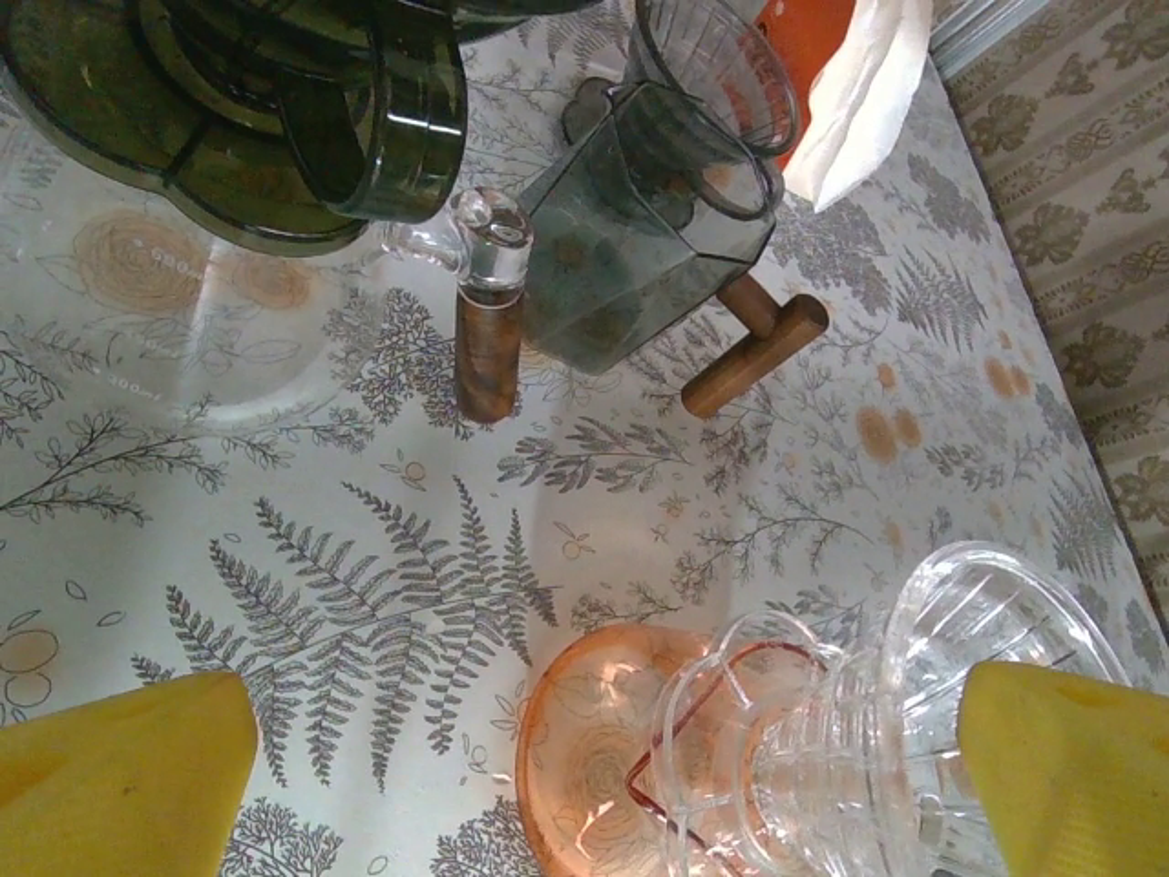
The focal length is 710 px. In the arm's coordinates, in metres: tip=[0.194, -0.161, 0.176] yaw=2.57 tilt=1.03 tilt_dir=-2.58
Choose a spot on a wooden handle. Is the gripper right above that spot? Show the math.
Wooden handle: at (800, 320)
Going straight down, the gripper lands at: (294, 739)
Error right in the image ~ 0.151 m
Error up in the image ~ 0.158 m
Image right, in the arm's axes = (cos(yaw), sin(yaw)) = (cos(2.57), sin(2.57)) = (-0.841, 0.541)
Image up, in the arm's axes = (-sin(yaw), cos(yaw)) = (-0.541, -0.841)
Move = error right * image right + error up * image up = 0.151 * (-0.841, 0.541) + 0.158 * (-0.541, -0.841) = (-0.212, -0.051) m
Goal = tip + move = (0.194, -0.161) + (-0.212, -0.051) = (-0.018, -0.212) m
Distance to move = sqrt((-0.212)**2 + (-0.051)**2) = 0.218 m
Lined up (within 0.02 m)? 0.218 >= 0.02, so no
